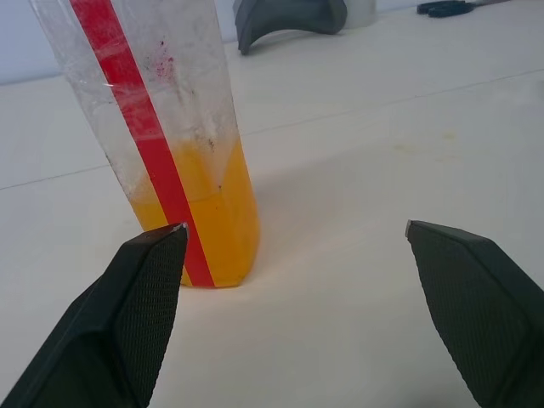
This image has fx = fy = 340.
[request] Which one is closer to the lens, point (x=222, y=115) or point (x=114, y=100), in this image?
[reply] Should be point (x=114, y=100).
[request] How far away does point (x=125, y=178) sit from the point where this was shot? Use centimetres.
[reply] It's 13.7 cm away.
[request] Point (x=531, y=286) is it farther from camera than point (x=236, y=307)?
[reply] No
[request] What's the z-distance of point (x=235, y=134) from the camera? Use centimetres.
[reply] The camera is 15.3 cm from point (x=235, y=134).
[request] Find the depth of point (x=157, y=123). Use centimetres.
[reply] I'd say 12.0 cm.
